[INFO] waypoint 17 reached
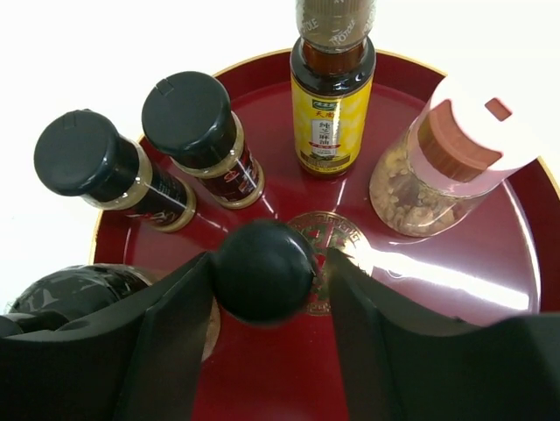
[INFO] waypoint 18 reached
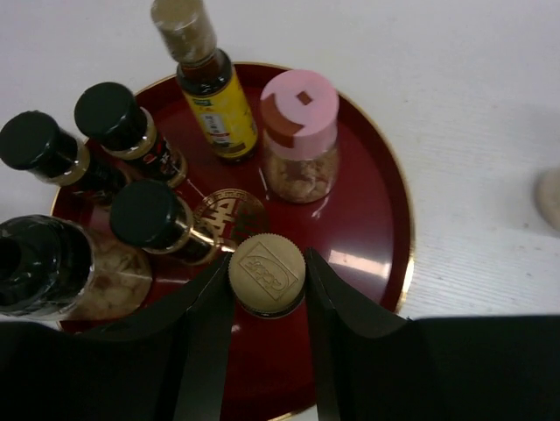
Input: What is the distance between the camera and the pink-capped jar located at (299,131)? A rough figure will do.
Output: 20cm
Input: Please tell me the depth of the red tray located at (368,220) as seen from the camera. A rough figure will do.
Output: 29cm
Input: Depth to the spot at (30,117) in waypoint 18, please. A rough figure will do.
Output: 22cm
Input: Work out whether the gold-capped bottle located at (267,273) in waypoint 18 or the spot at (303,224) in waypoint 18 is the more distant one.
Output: the spot at (303,224) in waypoint 18
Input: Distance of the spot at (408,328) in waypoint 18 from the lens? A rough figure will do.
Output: 4cm
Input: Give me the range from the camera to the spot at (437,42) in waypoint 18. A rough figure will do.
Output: 34cm
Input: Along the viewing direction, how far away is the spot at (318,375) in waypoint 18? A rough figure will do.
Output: 10cm
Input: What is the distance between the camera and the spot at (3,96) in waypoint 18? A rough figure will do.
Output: 36cm
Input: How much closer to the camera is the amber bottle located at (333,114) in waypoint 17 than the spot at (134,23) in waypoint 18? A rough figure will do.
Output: 21cm
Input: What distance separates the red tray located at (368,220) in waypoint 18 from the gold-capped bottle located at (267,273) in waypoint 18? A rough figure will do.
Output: 19cm
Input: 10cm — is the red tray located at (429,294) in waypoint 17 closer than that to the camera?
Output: no
